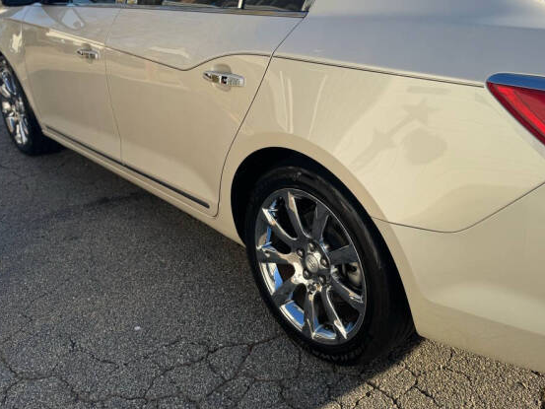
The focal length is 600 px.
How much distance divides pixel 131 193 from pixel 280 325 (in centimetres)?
189

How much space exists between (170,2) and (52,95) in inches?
57.0

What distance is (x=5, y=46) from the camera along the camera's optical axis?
4.41 metres

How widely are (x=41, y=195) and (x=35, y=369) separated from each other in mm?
1888

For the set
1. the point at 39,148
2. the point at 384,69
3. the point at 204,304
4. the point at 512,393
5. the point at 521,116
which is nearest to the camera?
the point at 521,116

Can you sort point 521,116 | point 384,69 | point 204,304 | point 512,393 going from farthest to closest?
point 204,304, point 512,393, point 384,69, point 521,116

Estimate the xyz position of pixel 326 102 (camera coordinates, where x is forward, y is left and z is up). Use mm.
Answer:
(1953, -178, 337)

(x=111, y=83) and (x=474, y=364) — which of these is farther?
(x=111, y=83)

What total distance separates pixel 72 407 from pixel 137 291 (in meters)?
0.77

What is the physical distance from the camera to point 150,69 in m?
2.79

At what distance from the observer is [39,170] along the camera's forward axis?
459 cm

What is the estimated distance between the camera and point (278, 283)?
101 inches

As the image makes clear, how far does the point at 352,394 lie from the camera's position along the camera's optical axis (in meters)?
2.27

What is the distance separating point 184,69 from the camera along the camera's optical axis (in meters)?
2.56

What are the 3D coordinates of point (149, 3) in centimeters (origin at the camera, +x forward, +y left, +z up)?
(293, 60, 98)

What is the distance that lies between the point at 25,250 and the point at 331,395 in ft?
6.70

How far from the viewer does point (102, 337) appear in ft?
8.80

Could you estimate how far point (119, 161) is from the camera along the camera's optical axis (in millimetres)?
3376

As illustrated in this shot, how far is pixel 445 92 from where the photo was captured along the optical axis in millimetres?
1630

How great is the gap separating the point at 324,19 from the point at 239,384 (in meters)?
1.40

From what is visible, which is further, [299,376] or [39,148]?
[39,148]

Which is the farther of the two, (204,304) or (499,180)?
(204,304)

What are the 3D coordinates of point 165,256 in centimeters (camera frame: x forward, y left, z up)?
(329, 57, -28)
